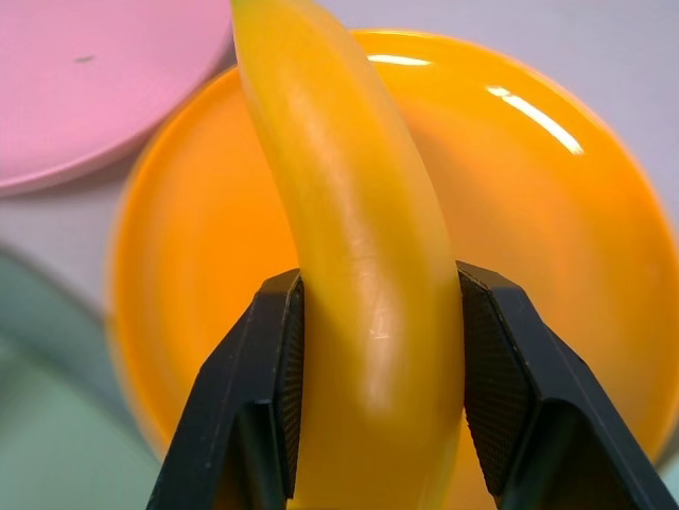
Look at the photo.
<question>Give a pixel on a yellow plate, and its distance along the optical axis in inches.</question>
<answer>(552, 244), 7 inches</answer>
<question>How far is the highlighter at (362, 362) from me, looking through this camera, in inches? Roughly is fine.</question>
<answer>not found</answer>
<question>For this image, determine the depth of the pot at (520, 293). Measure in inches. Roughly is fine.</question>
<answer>not in this picture</answer>
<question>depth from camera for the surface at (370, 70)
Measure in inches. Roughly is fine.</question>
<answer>4 inches</answer>
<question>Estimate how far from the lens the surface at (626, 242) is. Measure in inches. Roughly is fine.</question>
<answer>6 inches</answer>
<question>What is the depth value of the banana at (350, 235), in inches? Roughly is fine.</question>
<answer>3 inches</answer>
